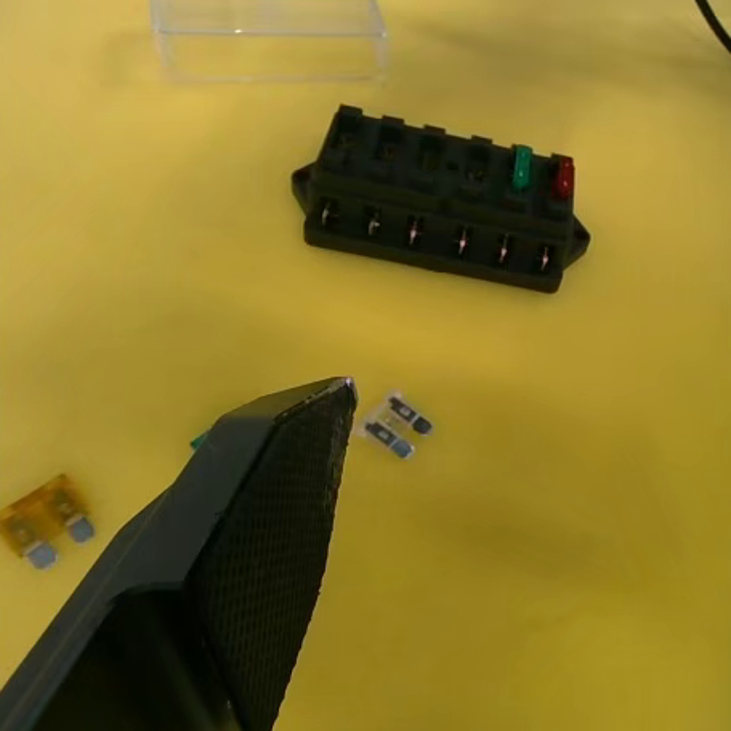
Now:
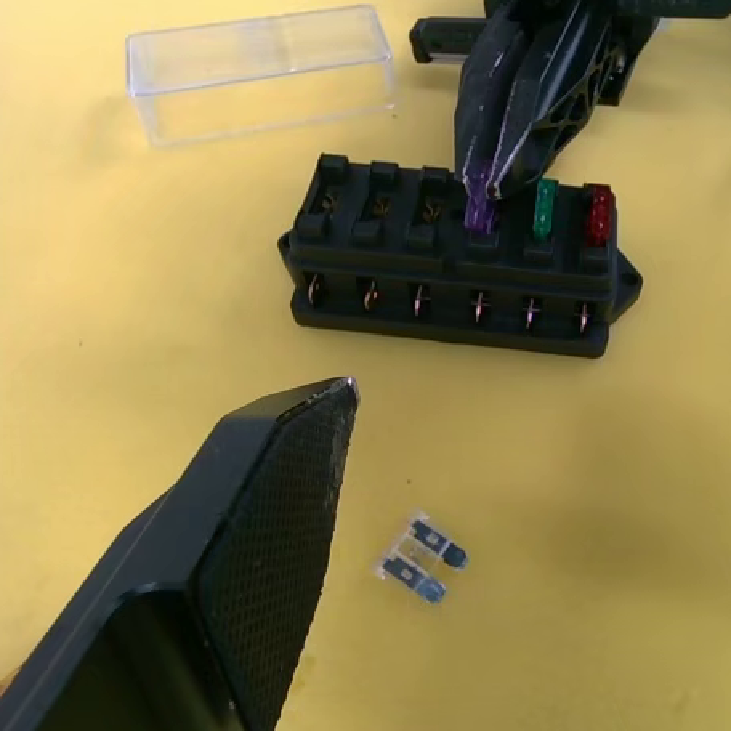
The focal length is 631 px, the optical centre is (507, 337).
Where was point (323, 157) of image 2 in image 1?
[342, 107]
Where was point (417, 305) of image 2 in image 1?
[413, 235]
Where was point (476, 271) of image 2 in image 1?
[465, 210]
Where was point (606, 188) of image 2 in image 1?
[569, 159]
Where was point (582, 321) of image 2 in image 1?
[543, 261]
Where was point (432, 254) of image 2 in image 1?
[430, 192]
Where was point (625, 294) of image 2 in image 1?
[577, 246]
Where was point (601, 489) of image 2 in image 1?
[550, 392]
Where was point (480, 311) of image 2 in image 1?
[463, 244]
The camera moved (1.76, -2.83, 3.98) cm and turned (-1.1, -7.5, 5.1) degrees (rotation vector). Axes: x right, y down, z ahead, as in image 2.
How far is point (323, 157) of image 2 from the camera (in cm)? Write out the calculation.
Match in image 1: (342, 107)
Lens distortion: small
Corrected for the turn = (342, 107) rotated by (1.1, 7.5, -5.1) degrees = (407, 111)
Disparity in x = 407 - 323 = 84 px
Pixels from centre = 407 - 507 = -100 px
Depth = (focal length * move right - pixels from centre * move ahead) / disparity = (631 * 1.76 - (-100) * 3.98) / 84 = (1110.56 - (-398)) / 84 = 1508.56 / 84 = 18.0 cm
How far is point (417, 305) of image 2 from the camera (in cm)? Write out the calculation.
Match in image 1: (413, 235)
Lens distortion: small
Corrected for the turn = (413, 235) rotated by (1.1, 7.5, -5.1) degrees = (487, 229)
Disparity in y = 229 - 305 = -76 px
Pixels from centre = 229 - 337 = -108 px
Depth = (focal length * move down - pixels from centre * move ahead) / disparity = (631 * (-2.83) - (-108) * 3.98) / (-76) = (-1785.73 - (-429.84)) / (-76) = -1355.89 / (-76) = 17.8 cm
